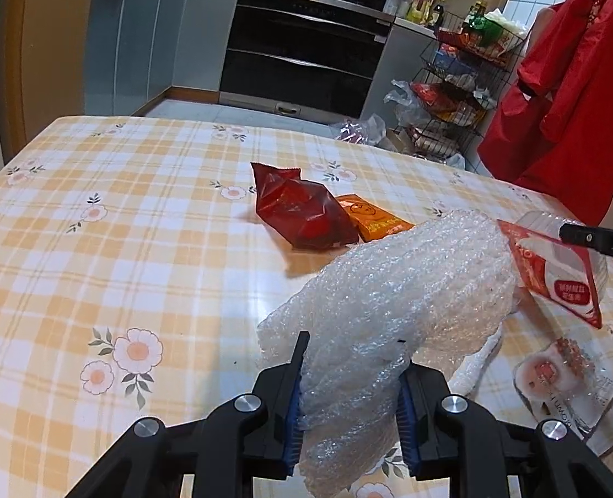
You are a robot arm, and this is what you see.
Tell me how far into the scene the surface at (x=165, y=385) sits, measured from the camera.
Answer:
20.6 centimeters
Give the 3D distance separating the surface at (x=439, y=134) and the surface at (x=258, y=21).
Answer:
119.9 centimeters
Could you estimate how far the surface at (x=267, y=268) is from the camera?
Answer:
31.3 centimeters
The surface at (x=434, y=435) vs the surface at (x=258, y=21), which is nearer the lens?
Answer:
The surface at (x=434, y=435)
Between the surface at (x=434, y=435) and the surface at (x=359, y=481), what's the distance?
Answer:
15.6 centimeters
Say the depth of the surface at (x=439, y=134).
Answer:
149.2 centimeters
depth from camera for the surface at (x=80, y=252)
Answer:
27.1 centimeters
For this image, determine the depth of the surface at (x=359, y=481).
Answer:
18.1 centimeters
